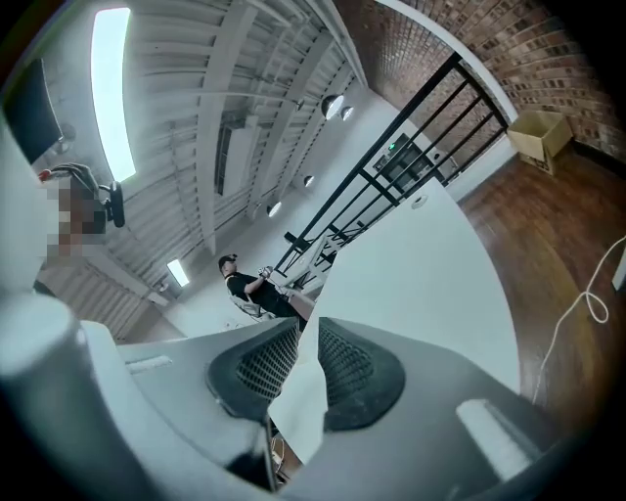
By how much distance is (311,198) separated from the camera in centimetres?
623.8

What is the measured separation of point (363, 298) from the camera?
37.7cm

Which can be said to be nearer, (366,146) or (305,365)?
(305,365)

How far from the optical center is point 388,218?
530mm

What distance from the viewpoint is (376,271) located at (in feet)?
1.337

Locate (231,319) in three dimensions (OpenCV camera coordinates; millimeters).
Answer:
(-2030, 1812, 3225)

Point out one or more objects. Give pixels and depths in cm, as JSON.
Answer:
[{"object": "table", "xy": [439, 274], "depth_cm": 21.3}]

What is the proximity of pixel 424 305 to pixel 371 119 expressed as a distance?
603.5 centimetres

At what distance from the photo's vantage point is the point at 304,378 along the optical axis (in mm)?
335

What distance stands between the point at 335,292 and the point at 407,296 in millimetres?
319

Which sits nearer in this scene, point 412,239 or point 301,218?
point 412,239

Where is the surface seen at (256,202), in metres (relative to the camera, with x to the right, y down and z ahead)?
(-1.692, -1.379, 4.246)

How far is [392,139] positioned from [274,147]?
403.2cm

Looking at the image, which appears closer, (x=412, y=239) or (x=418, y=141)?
(x=412, y=239)

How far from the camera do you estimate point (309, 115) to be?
11.488 feet

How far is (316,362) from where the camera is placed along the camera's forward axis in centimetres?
35.1

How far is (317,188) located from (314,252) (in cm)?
530.9

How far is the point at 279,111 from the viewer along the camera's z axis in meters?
2.363
